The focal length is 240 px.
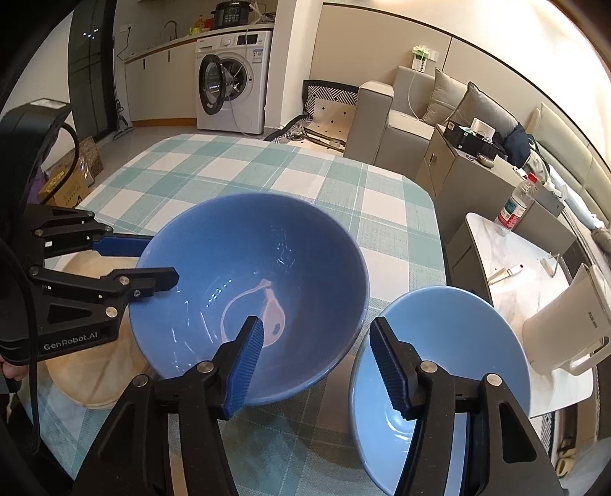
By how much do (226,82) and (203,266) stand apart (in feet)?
4.772

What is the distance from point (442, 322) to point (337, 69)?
2.063m

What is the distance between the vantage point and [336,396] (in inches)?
7.28

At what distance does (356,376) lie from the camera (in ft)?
0.380

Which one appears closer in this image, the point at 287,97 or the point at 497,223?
the point at 497,223

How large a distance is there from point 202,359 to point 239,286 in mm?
80

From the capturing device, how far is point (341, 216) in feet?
1.109

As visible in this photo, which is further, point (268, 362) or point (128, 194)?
point (128, 194)

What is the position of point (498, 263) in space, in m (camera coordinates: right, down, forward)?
(0.467, -0.002, 0.471)

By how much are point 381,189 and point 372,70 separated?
171.3 cm

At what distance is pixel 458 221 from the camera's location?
708 millimetres

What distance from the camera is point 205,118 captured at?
1434mm

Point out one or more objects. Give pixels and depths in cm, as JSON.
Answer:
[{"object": "checked table", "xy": [290, 168], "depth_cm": 40.9}, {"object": "washing machine", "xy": [229, 80], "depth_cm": 106.6}]

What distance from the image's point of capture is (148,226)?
0.276m

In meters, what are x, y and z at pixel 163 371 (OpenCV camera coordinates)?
(-0.088, 0.061, 0.103)

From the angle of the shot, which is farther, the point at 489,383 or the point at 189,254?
the point at 189,254

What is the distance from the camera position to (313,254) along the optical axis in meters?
0.198

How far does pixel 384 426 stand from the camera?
151 mm
